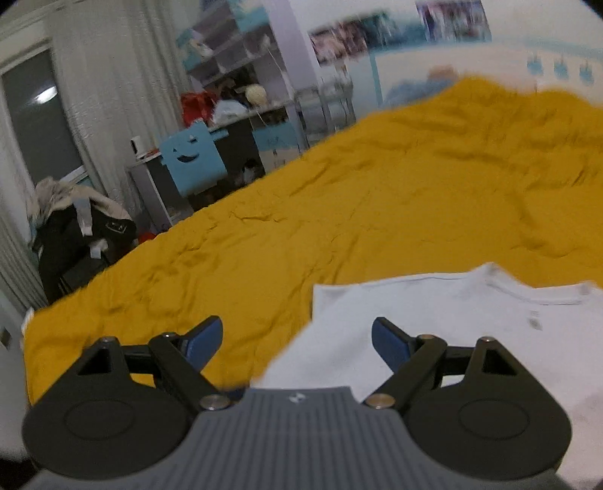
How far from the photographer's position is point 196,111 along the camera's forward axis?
218.6cm

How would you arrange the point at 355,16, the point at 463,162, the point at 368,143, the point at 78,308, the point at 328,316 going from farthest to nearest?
the point at 355,16 > the point at 368,143 > the point at 463,162 > the point at 78,308 > the point at 328,316

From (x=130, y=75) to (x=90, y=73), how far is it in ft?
1.297

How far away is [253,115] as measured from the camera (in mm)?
1892

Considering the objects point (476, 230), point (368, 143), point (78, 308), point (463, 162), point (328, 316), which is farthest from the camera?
point (368, 143)

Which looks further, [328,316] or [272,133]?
[272,133]

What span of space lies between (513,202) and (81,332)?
0.866 meters

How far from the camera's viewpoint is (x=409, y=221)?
47.3 cm

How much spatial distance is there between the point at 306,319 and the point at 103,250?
1968mm

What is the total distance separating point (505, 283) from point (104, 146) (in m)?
2.649

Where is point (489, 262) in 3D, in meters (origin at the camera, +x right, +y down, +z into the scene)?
(0.257, 0.014, 0.316)

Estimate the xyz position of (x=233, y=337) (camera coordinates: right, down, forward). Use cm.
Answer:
(-8.4, 11.0, 35.1)

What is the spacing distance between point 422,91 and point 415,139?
403 millimetres

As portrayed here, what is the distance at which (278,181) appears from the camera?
806mm

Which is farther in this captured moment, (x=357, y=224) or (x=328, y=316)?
(x=357, y=224)

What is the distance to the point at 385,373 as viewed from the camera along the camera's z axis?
24.7cm

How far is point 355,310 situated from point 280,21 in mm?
2005

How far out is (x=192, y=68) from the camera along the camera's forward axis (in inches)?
82.09

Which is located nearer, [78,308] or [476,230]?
[476,230]

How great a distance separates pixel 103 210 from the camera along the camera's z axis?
5.564ft

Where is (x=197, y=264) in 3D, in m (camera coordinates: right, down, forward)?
(-0.199, 0.024, 0.539)

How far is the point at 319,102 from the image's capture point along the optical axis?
1.517m

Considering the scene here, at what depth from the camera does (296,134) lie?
68.10 inches
